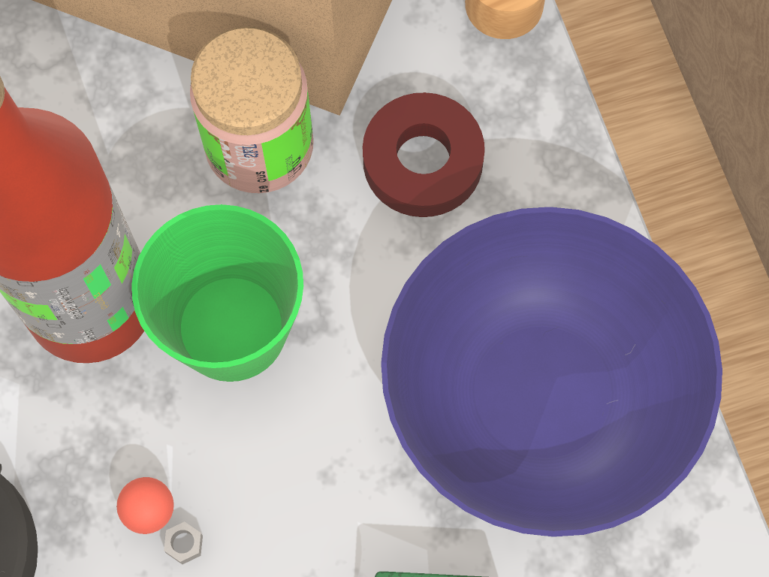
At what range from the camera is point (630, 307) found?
92.7 cm

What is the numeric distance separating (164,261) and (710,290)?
3.377 ft

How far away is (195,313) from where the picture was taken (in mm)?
944

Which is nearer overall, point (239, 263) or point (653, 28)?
point (239, 263)

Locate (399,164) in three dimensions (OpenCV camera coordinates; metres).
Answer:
(0.009, -0.072, 0.956)

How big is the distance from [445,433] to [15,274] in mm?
259

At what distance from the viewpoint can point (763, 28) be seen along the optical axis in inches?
62.86

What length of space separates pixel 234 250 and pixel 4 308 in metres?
0.143

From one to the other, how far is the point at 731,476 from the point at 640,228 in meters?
0.154

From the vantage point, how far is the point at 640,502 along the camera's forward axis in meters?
0.863

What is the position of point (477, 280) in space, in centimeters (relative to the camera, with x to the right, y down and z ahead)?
(5.3, -0.4, 92.8)

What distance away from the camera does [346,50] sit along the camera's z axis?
3.062ft

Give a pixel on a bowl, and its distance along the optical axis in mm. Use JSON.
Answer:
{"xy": [551, 371], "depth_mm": 933}

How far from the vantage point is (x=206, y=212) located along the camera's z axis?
0.884 metres

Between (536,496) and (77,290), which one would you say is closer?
(77,290)

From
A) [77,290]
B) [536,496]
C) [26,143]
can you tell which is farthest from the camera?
[536,496]

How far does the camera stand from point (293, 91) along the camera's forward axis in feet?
2.898

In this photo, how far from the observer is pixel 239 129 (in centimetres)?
88.3
